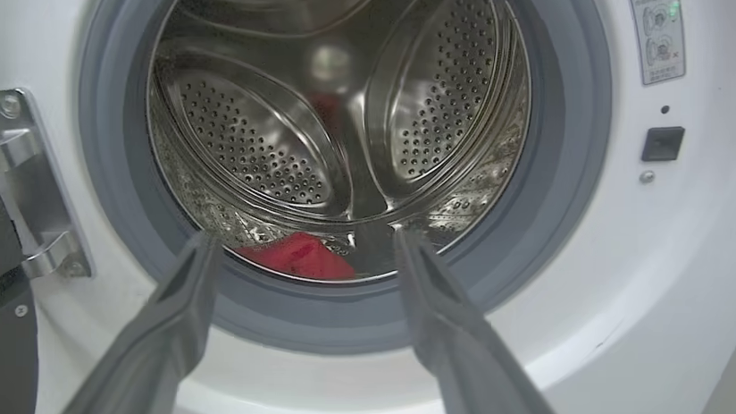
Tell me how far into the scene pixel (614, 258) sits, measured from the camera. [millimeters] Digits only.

344

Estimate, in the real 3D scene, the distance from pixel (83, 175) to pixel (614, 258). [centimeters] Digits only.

38.5

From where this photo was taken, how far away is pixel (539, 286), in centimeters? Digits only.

35.2

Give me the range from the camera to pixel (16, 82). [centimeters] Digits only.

25.0

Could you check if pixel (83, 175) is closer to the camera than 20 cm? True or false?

false

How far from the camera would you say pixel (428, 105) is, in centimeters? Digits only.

68.9

